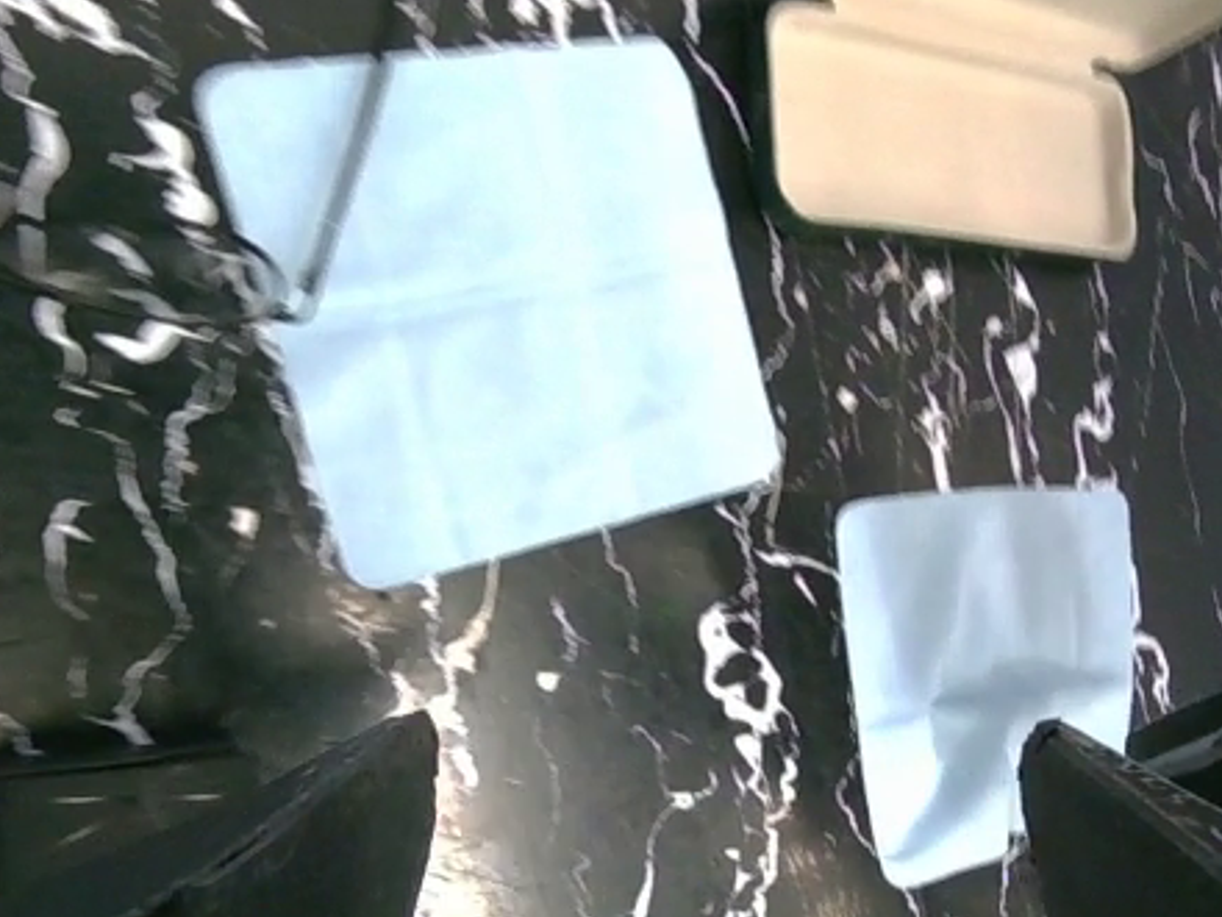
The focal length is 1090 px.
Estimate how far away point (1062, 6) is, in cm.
35.6
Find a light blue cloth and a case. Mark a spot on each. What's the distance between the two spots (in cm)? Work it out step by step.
Light blue cloth: pixel (987, 598), depth ≈ 39.1 cm
Case: pixel (942, 93), depth ≈ 37.3 cm
Offset across the image ≈ 17.6 cm
Depth offset = 39.1 - 37.3 = 1.8 cm
Distance = √(offset across the image² + depth offset²) = √(17.6² + 1.8²) = 17.7 cm
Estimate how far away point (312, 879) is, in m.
0.106
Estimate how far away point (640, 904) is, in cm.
32.6
